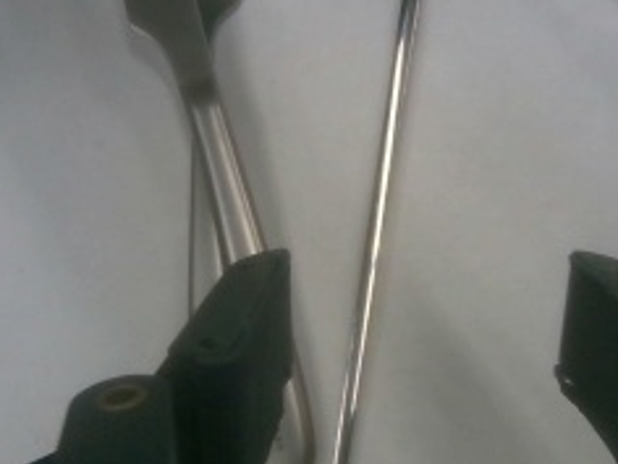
Is the spot at pixel [61, 360] in excess of 82mm from the lens?
=> Yes
Which is nearer to us in this shot, the spot at pixel [79, 116] or the spot at pixel [443, 425]?
=> The spot at pixel [443, 425]
Tell me the distance from the viewpoint to the spot at pixel [559, 190].
=> 156mm
which is deeper the spot at pixel [454, 373] or the spot at pixel [407, 51]
=> The spot at pixel [407, 51]
